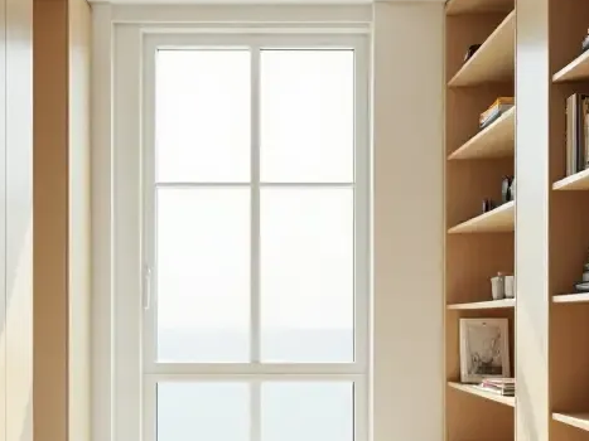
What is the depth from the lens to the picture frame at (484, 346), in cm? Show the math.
Edges: (478, 318), (478, 383)
Real size parallel to the image plane ≈ 33.9 cm
Size in pixels = 383 − 318 = 65 px
Focal length ≈ 1120 px
Distance = focal length × real size ÷ size in pixels = 1120 × 33.9 ÷ 65 = 584.1 cm
